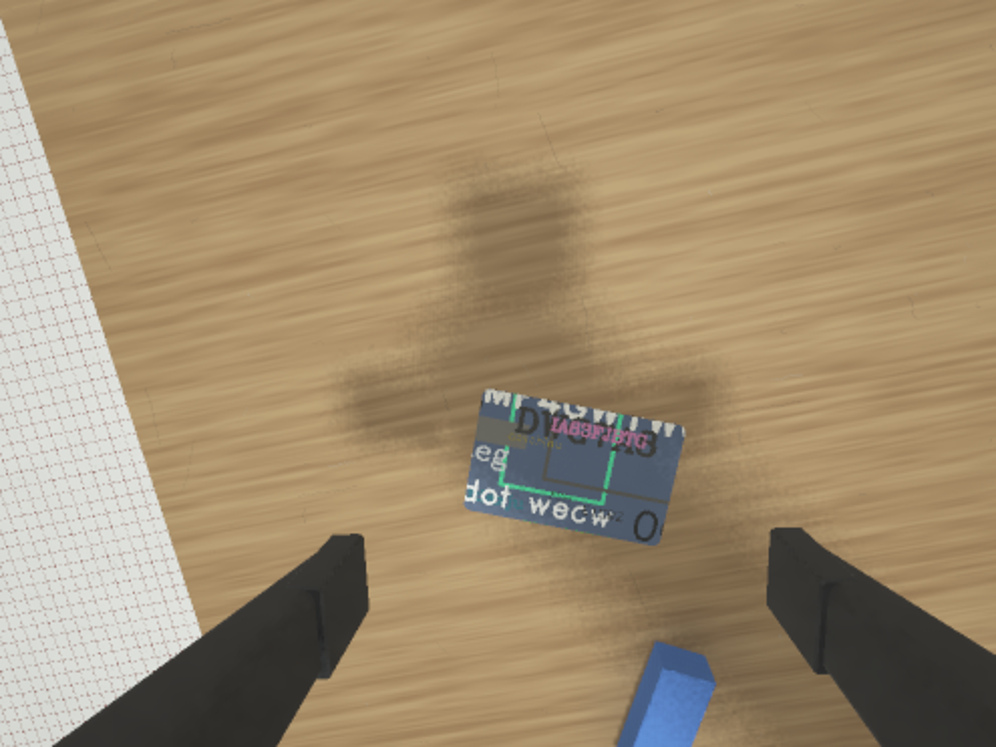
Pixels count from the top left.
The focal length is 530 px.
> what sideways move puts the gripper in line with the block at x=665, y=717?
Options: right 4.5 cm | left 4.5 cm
right 4.5 cm
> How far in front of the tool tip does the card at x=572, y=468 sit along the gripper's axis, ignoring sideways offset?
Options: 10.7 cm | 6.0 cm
10.7 cm
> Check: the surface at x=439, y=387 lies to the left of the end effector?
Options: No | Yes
Yes
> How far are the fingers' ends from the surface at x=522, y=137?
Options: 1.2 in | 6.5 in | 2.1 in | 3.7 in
6.5 in
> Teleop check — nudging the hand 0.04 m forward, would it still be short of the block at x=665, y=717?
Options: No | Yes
Yes
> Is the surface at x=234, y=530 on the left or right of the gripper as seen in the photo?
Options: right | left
left
